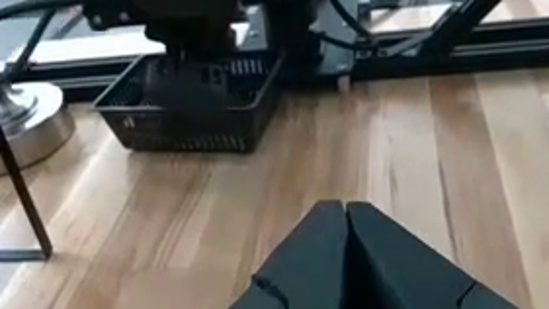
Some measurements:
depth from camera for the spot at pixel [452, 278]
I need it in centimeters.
Approximately 7.5 centimeters.

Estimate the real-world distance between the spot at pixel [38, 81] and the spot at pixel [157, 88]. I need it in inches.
Approximately 10.1 inches.

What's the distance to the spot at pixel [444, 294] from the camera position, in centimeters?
Approximately 7.1 centimeters.

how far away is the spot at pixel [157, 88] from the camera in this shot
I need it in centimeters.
Approximately 56.4 centimeters.

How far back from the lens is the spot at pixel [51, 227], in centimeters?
Approximately 51.9 centimeters.

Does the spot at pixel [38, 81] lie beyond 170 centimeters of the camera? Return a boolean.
False

